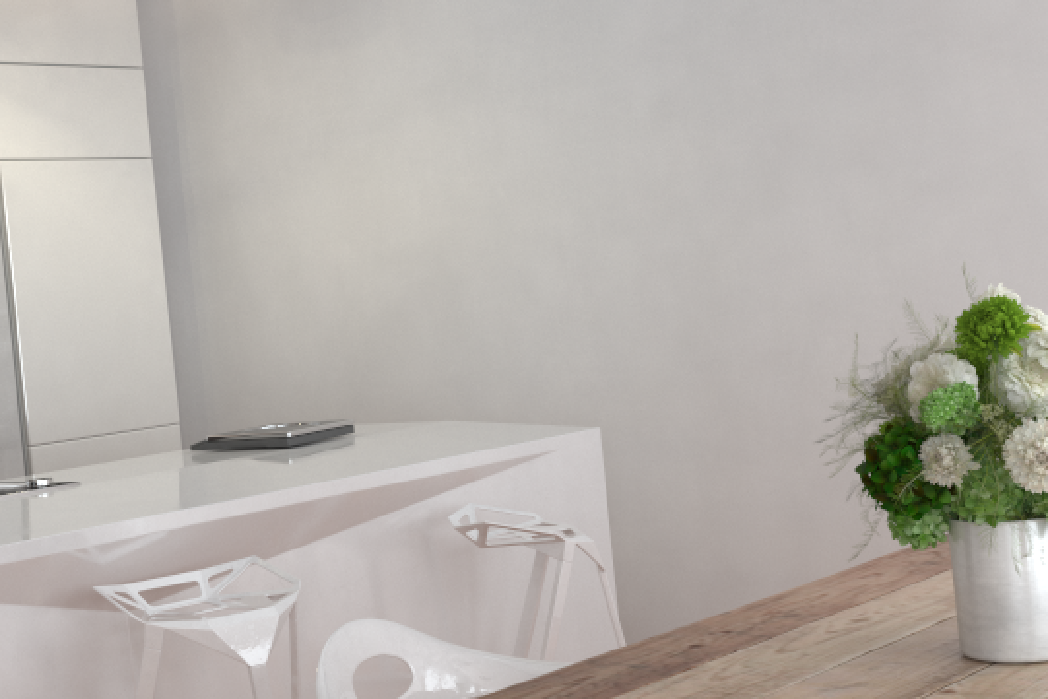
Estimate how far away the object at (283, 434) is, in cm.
451.9
